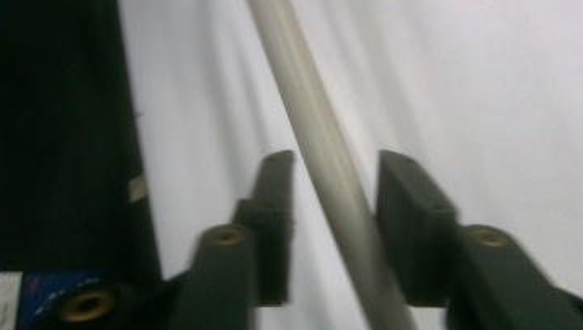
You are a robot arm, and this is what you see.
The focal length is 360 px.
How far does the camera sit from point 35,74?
Roughly 26.3 cm

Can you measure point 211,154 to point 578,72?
Roughly 22.0 cm

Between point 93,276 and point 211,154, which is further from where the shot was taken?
Point 93,276

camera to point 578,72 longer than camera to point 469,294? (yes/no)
Yes

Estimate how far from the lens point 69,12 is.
Roughly 28.7 cm

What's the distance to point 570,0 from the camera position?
Roughly 21.2 cm

